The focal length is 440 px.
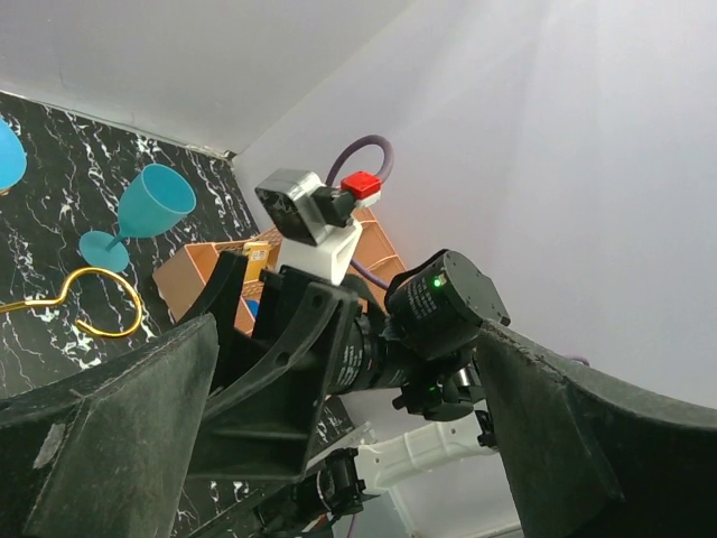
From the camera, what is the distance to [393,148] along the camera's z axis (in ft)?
3.053

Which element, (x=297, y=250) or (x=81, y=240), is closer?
(x=297, y=250)

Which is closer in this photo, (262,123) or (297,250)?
(297,250)

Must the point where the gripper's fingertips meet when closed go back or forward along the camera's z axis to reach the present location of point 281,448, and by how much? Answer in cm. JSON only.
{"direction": "forward", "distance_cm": 7.4}

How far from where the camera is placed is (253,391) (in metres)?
0.204

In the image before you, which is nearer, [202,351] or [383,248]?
[202,351]

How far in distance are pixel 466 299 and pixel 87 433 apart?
223mm

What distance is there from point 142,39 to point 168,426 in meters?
0.823

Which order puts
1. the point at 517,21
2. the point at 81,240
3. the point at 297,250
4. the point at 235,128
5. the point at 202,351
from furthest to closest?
the point at 235,128 > the point at 517,21 > the point at 81,240 > the point at 297,250 > the point at 202,351

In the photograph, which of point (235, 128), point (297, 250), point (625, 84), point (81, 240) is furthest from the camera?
point (235, 128)

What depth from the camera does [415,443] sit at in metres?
0.609

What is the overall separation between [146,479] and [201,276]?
599 mm

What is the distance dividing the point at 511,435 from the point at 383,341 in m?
0.184

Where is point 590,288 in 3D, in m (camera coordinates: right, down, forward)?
(0.414, 0.029, 0.750)

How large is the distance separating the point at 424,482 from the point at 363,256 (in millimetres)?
487

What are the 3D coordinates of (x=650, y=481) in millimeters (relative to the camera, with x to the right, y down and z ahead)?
(43, 30, 62)

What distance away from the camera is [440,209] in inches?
34.53

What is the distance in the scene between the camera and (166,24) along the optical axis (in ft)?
2.410

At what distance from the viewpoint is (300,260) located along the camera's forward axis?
0.884ft

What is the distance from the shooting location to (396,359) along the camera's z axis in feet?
1.000

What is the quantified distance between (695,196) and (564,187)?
18.8 cm

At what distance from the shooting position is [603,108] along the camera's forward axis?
735 millimetres

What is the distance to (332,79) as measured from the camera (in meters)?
1.015

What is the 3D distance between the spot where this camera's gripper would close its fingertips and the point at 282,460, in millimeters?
111

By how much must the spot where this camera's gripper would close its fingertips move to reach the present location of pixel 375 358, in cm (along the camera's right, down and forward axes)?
(1.9, 3.8, 14.1)

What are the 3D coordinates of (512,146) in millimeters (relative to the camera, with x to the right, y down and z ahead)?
(300, -232, 809)

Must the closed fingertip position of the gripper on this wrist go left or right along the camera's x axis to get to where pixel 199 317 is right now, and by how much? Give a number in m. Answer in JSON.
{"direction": "left", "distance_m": 0.047}
